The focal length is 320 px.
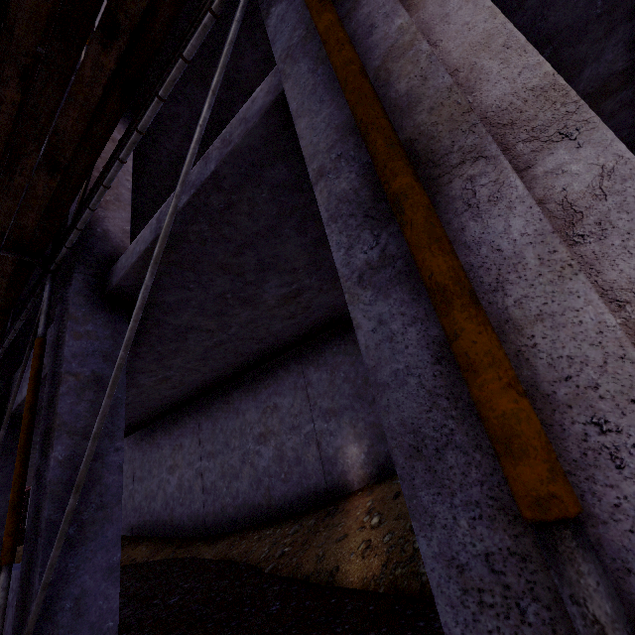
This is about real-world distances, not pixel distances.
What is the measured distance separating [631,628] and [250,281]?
4.13 m

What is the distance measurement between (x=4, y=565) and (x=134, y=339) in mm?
2952

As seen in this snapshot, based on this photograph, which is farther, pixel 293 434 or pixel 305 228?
pixel 293 434

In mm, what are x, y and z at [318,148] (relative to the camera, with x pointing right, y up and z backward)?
(7, 741, -1391)

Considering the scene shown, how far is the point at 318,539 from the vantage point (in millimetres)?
4293

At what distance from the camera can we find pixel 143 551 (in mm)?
8148

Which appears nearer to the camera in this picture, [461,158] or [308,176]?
[461,158]

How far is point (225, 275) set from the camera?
158 inches

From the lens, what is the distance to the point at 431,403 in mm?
880

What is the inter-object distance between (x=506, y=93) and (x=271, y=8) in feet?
5.50

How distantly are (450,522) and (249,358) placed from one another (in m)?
6.40

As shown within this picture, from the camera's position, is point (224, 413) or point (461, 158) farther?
point (224, 413)

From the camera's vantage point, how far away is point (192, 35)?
2.21 metres

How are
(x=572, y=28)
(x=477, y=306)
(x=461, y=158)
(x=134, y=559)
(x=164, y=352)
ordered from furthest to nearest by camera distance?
(x=134, y=559)
(x=164, y=352)
(x=572, y=28)
(x=461, y=158)
(x=477, y=306)

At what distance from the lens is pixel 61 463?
2957 millimetres

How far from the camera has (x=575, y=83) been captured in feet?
8.80

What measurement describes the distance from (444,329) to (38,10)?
310 cm

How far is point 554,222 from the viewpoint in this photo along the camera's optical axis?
909 millimetres

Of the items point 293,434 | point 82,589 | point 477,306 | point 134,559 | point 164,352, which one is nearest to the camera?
point 477,306

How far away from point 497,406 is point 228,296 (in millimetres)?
4211

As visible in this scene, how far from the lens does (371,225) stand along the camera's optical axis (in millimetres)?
1128

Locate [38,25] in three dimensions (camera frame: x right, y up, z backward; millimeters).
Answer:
(-1806, 1889, -2053)

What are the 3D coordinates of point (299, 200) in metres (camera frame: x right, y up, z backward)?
(-0.18, 1.16, -3.17)
